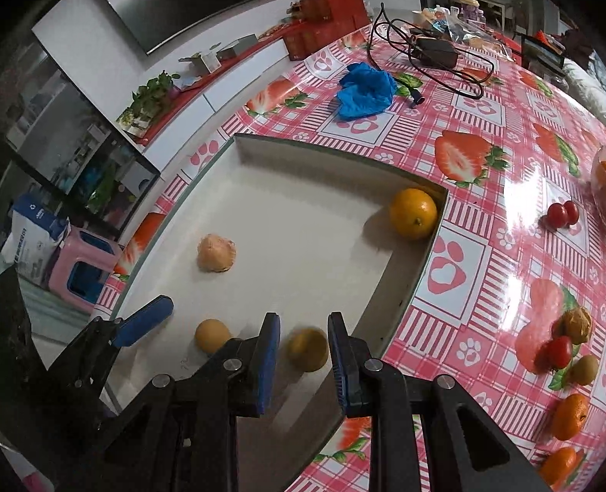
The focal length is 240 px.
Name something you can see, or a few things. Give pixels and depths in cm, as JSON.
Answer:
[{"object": "yellow-brown fruit", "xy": [307, 350], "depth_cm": 13.4}, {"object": "pink checked tablecloth", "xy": [468, 110], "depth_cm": 20.2}]

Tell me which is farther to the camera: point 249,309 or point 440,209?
point 249,309

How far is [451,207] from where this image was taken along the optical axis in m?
0.163

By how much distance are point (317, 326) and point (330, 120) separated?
0.222m

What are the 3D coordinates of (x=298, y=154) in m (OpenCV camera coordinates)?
(-0.004, -0.080, 0.198)

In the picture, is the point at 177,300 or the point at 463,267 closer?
the point at 463,267

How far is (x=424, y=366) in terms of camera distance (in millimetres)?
122

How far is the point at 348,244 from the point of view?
17.1 cm

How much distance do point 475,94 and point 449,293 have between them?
29.4 cm

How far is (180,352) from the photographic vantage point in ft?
0.550

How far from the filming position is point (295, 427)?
0.124 m

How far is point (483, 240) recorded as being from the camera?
0.144 m

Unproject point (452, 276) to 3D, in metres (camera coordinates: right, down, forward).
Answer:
(0.104, 0.020, 0.141)

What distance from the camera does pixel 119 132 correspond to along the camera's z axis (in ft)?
2.949

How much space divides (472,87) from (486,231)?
0.261 meters

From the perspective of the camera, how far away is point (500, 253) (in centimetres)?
13.5

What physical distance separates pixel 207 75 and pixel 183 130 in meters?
0.486

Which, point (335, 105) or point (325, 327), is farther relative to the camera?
point (335, 105)
